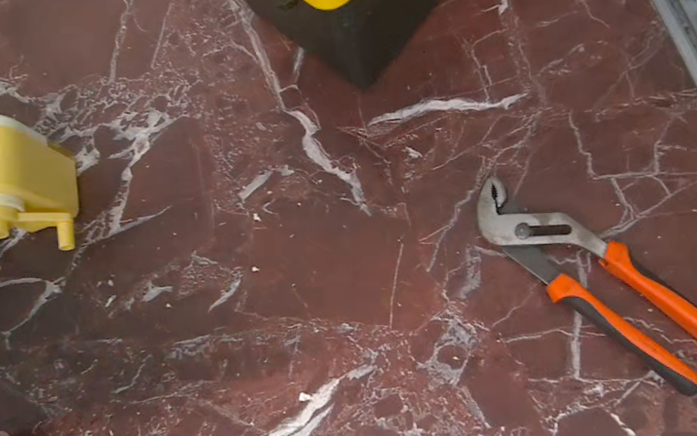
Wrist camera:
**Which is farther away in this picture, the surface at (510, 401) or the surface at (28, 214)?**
the surface at (28, 214)

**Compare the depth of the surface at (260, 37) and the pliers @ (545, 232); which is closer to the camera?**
the pliers @ (545, 232)

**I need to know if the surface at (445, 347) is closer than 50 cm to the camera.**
yes

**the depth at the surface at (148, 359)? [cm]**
42 cm

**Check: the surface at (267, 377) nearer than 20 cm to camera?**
no

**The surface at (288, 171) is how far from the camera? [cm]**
44 cm

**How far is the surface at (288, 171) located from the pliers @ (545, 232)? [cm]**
21 cm

